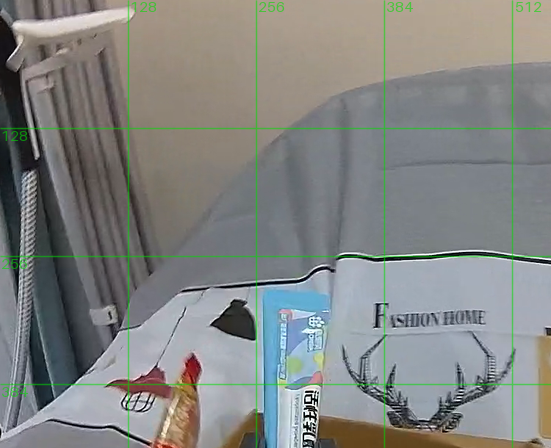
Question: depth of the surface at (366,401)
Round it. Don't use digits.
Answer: Fifty-seven centimetres.

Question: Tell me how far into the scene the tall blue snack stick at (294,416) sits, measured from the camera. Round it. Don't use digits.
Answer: Twelve centimetres.

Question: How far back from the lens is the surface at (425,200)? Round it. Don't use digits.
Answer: Sixty-five centimetres.

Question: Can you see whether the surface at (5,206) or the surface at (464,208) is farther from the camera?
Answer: The surface at (5,206).

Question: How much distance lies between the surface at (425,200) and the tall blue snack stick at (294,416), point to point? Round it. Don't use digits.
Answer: Fifty-seven centimetres.

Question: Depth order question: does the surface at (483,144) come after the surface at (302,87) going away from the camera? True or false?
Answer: False.

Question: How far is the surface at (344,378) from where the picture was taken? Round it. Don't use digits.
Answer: Fifty-nine centimetres.

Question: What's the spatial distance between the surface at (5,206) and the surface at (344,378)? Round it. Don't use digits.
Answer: Seventy centimetres.

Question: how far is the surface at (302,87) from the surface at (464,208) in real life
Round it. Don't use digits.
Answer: Forty-two centimetres.

